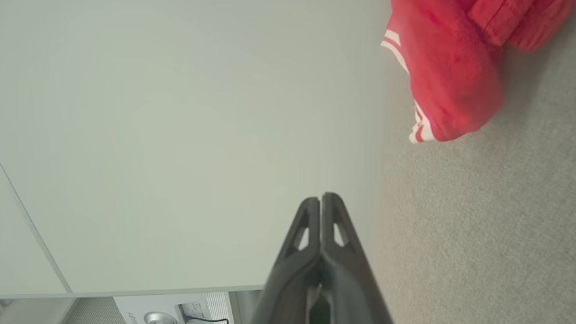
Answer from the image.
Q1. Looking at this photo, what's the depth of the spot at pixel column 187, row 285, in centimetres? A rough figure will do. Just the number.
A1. 107

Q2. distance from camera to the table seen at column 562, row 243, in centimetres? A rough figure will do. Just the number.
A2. 15

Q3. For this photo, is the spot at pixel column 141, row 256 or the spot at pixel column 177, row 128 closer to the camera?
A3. spot at pixel column 177, row 128

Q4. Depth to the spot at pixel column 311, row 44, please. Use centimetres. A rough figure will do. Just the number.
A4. 74

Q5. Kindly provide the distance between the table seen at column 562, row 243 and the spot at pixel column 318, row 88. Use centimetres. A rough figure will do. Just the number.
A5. 67

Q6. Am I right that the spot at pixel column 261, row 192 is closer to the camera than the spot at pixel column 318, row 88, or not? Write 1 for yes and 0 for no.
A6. 0

